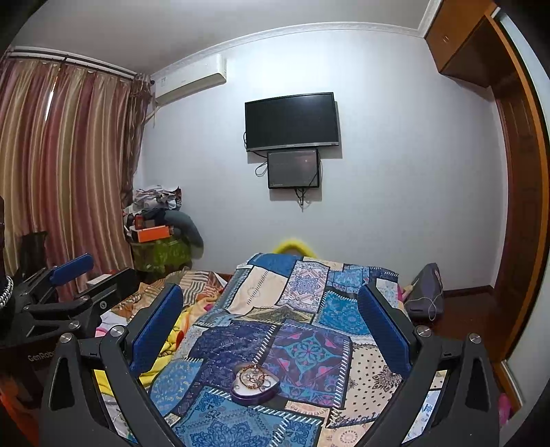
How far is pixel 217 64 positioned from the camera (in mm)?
1488

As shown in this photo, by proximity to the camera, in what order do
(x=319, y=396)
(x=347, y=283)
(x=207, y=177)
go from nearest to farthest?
(x=319, y=396)
(x=347, y=283)
(x=207, y=177)

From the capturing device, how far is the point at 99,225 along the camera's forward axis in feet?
4.882

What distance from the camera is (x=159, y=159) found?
2.002 meters

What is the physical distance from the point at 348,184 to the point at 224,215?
1.073 meters

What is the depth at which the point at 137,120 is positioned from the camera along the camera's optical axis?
1858 mm

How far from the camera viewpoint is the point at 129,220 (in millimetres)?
1679

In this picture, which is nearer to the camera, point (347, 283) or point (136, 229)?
point (347, 283)

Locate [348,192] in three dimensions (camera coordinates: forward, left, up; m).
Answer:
(1.517, -0.605, 0.267)

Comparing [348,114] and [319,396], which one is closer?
[319,396]

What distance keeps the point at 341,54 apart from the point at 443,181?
53.51 inches

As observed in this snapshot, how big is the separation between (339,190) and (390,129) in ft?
2.173

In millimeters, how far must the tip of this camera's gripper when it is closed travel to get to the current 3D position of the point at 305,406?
354

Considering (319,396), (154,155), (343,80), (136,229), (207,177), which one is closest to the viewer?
(319,396)

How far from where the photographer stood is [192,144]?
1.854 meters

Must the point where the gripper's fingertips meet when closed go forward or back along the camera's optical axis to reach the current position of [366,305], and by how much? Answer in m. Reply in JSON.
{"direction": "back", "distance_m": 0.019}

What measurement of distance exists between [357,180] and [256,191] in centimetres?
81.3

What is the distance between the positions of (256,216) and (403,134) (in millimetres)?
1398

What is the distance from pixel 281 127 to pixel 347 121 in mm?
520

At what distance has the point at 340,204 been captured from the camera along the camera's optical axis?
5.093 feet

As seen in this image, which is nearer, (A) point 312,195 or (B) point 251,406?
(B) point 251,406

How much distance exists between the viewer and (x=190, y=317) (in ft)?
2.262

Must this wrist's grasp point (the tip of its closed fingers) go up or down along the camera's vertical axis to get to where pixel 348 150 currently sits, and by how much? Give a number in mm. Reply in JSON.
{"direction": "up", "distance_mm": 624}

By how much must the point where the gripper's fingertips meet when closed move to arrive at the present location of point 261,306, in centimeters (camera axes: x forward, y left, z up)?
(64.6, 2.8, -26.4)

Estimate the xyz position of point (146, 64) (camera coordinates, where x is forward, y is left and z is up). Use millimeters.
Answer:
(1601, 1401, 1886)

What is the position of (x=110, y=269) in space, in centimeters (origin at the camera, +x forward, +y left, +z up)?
(153.7, 144.8, -38.8)

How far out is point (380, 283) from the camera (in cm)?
82.7
